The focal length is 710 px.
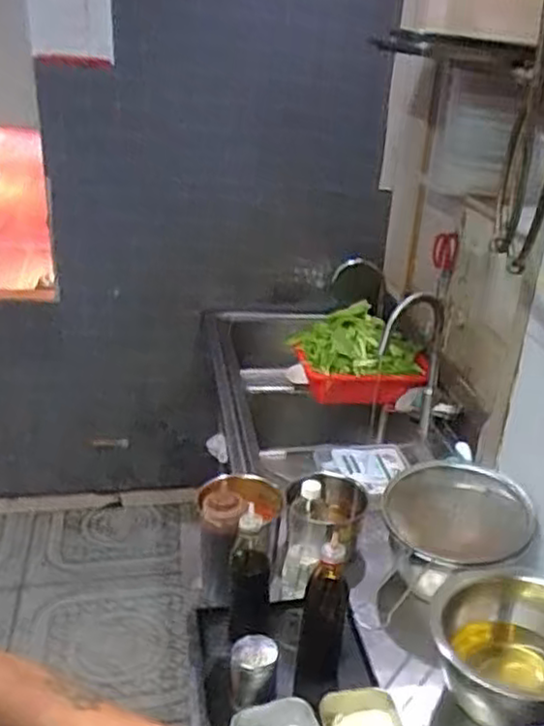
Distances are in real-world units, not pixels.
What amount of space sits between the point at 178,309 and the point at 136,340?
0.629 feet

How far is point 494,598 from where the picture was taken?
41.22 inches

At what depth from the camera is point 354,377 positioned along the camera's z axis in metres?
1.728

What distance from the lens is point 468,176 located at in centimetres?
175.9

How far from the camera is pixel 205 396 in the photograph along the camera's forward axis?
8.061ft

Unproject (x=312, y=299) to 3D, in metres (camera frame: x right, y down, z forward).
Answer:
(0.136, -0.198, 2.330)

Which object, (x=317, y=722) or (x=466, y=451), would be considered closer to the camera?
(x=317, y=722)

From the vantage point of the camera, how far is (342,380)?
1746mm

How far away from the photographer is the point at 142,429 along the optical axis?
2.541 m

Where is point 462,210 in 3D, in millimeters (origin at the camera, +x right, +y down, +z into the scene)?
(485, -380, 1805)

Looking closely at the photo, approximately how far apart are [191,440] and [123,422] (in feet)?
0.791

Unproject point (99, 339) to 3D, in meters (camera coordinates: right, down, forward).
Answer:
(-0.557, -0.065, 2.466)

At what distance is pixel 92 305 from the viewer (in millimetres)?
2421

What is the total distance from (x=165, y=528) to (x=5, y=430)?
615mm

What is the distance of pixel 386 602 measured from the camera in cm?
117.6

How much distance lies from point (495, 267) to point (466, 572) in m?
0.880

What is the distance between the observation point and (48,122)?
86.94 inches

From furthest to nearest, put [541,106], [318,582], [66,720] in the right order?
[541,106] > [318,582] > [66,720]

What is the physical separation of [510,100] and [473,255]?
383mm

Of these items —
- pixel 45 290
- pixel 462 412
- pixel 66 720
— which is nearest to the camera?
pixel 66 720

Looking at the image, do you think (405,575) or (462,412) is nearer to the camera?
(405,575)

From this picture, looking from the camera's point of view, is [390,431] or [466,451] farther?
[390,431]

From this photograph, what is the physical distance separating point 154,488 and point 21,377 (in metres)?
0.566
